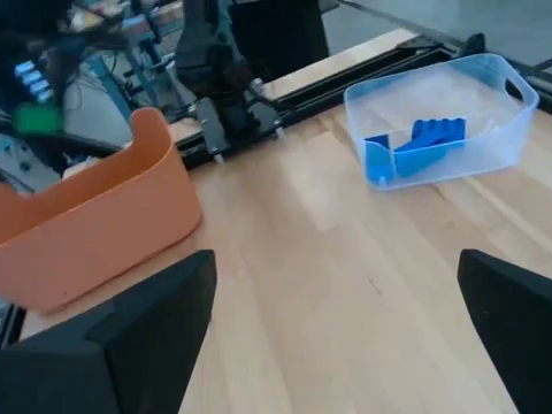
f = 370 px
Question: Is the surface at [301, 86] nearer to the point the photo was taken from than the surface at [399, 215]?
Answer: No.

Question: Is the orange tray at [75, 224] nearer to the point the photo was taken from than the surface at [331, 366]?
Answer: No.

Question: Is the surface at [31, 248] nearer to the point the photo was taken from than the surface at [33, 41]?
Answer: No.

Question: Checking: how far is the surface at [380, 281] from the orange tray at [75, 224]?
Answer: Around 31.0cm.

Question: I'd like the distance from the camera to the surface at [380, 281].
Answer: Around 35.2cm.

